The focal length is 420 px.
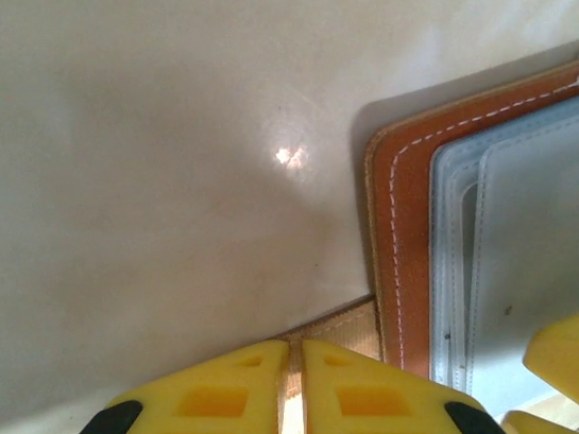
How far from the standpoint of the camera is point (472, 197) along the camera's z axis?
77 mm

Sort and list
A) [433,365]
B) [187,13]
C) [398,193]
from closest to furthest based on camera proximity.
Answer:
[187,13]
[398,193]
[433,365]

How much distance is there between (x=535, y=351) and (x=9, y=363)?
0.366ft

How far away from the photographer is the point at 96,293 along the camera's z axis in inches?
2.71

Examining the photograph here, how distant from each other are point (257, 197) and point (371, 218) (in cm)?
2.3

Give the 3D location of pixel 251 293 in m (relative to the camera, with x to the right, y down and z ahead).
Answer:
(-0.007, 0.015, 0.081)

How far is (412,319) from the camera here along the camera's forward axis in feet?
0.304

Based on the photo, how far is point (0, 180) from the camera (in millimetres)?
55

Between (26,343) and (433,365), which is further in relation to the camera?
(433,365)

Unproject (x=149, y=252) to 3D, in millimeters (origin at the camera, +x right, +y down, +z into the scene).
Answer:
(-23, 6, 68)

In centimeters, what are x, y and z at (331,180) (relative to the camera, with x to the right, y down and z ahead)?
(0.8, -0.6, 7.4)

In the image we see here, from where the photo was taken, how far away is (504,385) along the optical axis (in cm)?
11.7

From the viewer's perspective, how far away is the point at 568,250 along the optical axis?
9.6 cm

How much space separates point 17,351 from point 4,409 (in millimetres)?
14

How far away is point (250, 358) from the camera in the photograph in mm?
80

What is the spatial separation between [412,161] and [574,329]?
6.0 centimetres

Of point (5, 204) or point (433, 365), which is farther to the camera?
point (433, 365)

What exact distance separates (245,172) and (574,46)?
2.65 inches

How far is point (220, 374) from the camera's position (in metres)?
0.073

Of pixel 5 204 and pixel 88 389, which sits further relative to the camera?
pixel 88 389

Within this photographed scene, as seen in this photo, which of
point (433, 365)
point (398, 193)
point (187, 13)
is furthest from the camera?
point (433, 365)

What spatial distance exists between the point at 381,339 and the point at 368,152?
0.047 meters

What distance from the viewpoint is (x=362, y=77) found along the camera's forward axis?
0.066 meters
